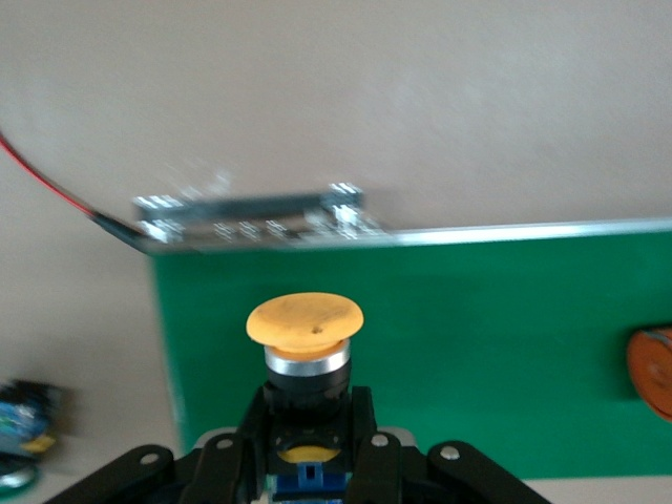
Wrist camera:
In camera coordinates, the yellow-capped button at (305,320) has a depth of 6 inches.
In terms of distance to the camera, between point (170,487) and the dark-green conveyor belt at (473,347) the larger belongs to the dark-green conveyor belt at (473,347).
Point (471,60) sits 10 inches from the camera.
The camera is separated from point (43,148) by 11 inches.
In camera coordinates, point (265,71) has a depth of 10 inches.
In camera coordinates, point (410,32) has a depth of 10 inches.
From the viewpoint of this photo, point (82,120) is 11 inches away.
